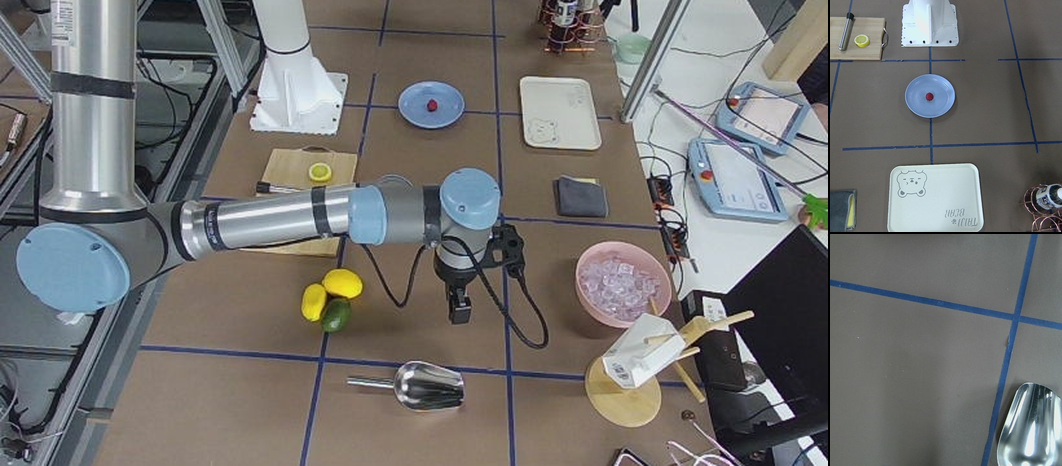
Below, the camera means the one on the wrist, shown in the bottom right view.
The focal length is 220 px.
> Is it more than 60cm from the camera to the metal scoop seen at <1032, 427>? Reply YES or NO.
NO
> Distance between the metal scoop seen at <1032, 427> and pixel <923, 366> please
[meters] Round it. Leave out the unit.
0.19
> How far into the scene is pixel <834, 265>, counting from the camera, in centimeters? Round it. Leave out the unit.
36
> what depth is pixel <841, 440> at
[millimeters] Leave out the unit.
366
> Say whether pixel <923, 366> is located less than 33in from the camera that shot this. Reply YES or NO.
YES
